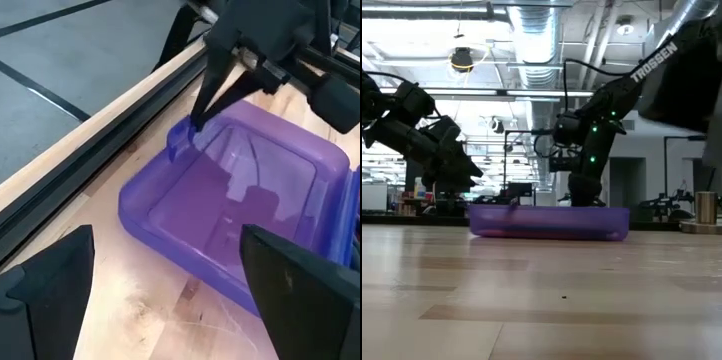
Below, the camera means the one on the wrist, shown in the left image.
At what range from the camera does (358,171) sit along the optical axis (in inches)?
12.40

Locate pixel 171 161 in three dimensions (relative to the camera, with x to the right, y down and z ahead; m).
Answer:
(-0.008, -0.016, 0.277)

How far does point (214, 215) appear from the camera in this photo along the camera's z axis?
0.844 feet

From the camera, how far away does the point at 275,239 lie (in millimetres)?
95

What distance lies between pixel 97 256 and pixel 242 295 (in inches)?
3.62

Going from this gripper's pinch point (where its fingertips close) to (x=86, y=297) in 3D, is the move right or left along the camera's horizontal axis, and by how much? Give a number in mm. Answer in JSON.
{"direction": "left", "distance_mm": 24}

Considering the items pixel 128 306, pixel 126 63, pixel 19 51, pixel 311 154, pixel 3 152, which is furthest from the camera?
pixel 126 63

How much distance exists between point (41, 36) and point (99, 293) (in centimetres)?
220.6

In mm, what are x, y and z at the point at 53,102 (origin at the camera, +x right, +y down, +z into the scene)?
(-642, -394, 1581)

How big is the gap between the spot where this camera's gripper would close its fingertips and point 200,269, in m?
0.105

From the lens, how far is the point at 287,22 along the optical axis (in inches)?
8.99

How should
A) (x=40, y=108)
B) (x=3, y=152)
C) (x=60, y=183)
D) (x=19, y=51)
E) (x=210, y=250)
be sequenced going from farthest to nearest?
(x=19, y=51) → (x=40, y=108) → (x=3, y=152) → (x=210, y=250) → (x=60, y=183)

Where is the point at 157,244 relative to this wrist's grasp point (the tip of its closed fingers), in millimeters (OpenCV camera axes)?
(-12, 22, 103)

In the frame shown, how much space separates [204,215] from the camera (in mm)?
254

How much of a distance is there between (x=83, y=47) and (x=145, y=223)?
2.129 m

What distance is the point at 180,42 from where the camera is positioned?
0.519 m

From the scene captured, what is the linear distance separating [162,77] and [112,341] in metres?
0.278

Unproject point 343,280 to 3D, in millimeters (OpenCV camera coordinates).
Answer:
(34, 21, 71)

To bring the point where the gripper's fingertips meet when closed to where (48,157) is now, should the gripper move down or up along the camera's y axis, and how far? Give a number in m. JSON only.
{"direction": "up", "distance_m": 0.037}

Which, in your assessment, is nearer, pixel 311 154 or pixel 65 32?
pixel 311 154

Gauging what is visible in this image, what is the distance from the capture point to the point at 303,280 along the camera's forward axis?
0.076 meters

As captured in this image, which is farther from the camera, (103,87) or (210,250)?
(103,87)

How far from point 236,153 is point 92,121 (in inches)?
5.40

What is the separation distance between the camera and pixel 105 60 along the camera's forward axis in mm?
2035

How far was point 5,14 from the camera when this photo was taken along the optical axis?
79.01 inches

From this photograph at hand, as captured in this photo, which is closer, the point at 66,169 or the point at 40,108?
the point at 66,169

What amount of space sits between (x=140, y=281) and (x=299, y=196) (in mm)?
171
